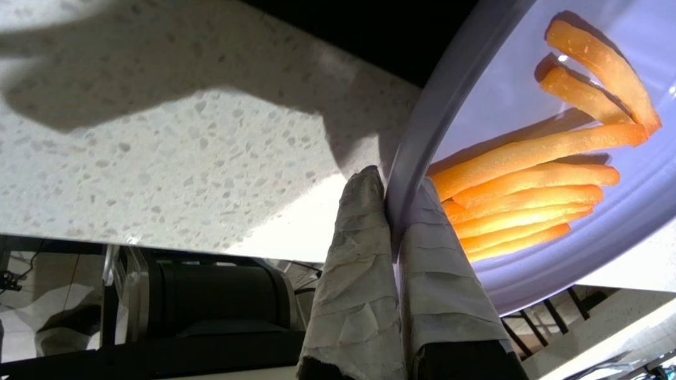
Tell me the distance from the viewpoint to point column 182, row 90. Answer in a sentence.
The camera is 0.117m from point column 182, row 90.
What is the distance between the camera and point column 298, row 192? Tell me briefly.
0.159m.
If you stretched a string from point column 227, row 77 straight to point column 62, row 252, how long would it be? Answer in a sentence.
That's roughly 1.291m.
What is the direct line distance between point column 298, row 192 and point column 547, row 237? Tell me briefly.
Best guess: 0.114m.
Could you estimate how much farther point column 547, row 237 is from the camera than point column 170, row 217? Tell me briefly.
0.034m farther.
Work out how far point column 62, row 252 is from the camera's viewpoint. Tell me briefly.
1.161m or so.
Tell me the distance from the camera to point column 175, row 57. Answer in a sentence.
It's 0.110m away.
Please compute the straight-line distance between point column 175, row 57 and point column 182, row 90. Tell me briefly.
About 0.010m.
